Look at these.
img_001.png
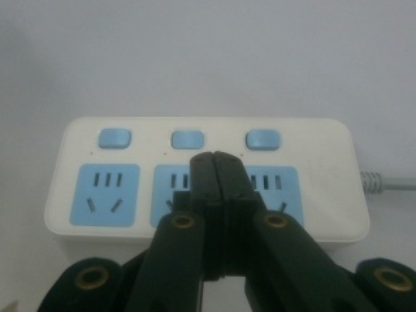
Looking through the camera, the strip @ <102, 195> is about 14.6 centimetres away.
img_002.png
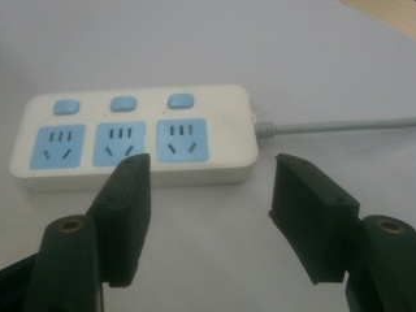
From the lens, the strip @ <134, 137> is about 19.0 centimetres away.
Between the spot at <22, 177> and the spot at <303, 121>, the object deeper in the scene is the spot at <303, 121>.
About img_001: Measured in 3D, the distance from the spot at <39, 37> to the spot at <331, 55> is 23.7 centimetres.
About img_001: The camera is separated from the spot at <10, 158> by 18.4 centimetres.
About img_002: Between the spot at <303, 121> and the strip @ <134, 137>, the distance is 13.8 centimetres.
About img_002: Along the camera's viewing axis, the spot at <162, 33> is 28.1 centimetres out.
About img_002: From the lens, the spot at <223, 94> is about 21.2 centimetres away.
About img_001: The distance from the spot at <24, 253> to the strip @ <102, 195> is 6.7 centimetres.
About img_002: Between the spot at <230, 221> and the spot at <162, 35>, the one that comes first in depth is the spot at <230, 221>.
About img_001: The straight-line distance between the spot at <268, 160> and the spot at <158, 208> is 6.4 centimetres.
